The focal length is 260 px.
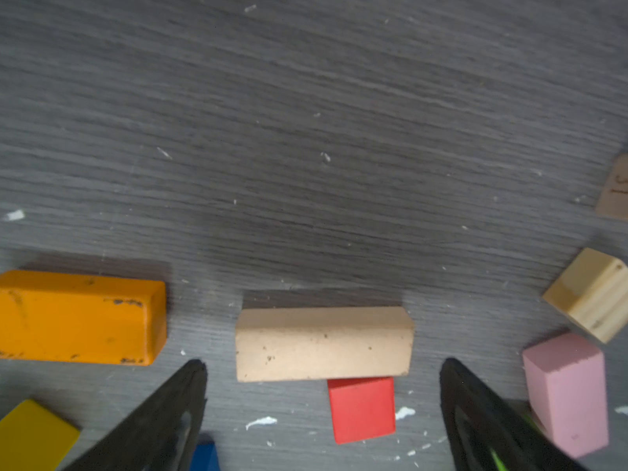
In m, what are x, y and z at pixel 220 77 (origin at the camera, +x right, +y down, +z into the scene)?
(-0.034, -0.053, 0.093)

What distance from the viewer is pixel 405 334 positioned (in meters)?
0.113

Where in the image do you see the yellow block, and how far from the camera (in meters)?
[15,438], 0.108 meters

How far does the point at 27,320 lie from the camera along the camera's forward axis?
0.100 meters

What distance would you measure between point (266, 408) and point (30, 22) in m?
0.167

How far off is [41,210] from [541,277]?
0.713ft

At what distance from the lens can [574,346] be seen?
0.129 m

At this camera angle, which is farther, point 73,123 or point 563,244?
point 563,244

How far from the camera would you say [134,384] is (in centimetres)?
12.4

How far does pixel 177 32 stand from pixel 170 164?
4.2 centimetres

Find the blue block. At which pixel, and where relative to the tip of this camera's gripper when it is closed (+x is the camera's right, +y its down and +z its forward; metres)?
(205, 455), offset (-0.052, 0.050, 0.034)

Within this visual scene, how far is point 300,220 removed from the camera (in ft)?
0.360

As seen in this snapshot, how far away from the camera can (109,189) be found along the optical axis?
0.331 ft

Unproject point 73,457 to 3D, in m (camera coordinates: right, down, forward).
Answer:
(-0.115, 0.099, 0.131)

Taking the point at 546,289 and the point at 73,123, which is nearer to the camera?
the point at 73,123

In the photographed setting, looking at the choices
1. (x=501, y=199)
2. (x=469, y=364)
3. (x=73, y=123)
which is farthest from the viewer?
(x=469, y=364)

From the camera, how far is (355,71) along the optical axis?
9.7 cm

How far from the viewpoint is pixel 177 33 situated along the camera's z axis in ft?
0.289

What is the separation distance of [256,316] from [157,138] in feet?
0.249
